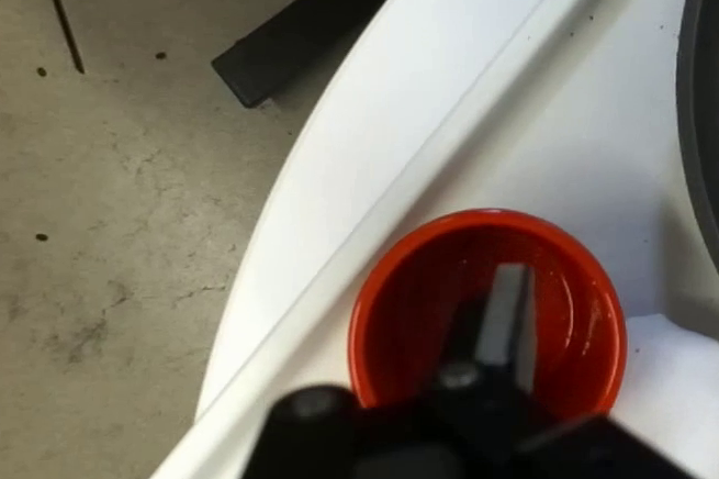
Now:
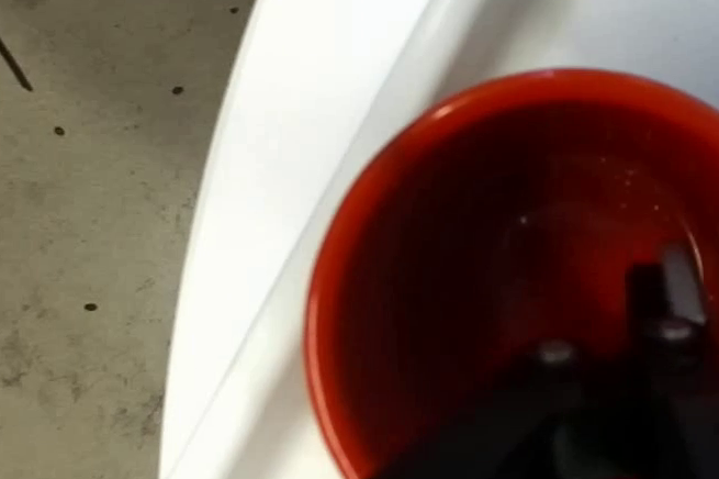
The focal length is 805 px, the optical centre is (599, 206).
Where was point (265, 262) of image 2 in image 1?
[297, 264]
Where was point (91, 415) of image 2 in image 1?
[24, 337]
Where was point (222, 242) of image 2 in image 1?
[271, 247]
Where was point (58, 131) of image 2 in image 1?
[40, 72]
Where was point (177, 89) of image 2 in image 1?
[160, 54]
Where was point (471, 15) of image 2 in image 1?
[458, 142]
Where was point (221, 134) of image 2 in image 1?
[283, 178]
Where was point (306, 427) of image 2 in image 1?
[307, 373]
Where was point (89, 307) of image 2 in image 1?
[40, 236]
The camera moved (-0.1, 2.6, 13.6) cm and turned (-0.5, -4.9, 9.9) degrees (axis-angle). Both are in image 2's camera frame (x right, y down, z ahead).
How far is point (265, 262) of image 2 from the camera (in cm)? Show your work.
Same point in image 1: (297, 264)
Lens distortion: small
With the camera's turn undone = (297, 264) rotated by (0.5, 4.9, -9.9) degrees = (386, 299)
Shift in x = 386 - 265 = 121 px
Pixels from centre = 386 - 599 = -213 px
Depth = (focal length * move right - pixels from centre * move ahead) / shift = (805 * (-0.1) - (-213) * 13.6) / 121 = (-80.5 - (-2896.8)) / 121 = 2816.3 / 121 = 23.3 cm
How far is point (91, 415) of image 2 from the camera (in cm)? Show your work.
Same point in image 1: (24, 337)
Lens distortion: small
With the camera's turn undone = (24, 337) rotated by (0.5, 4.9, -9.9) degrees = (151, 409)
Shift in x = 151 - 91 = 60 px
Pixels from centre = 151 - 599 = -448 px
Depth = (focal length * move right - pixels from centre * move ahead) / shift = (805 * (-0.1) - (-448) * 13.6) / 60 = (-80.5 - (-6092.8)) / 60 = 6012.3 / 60 = 100.2 cm
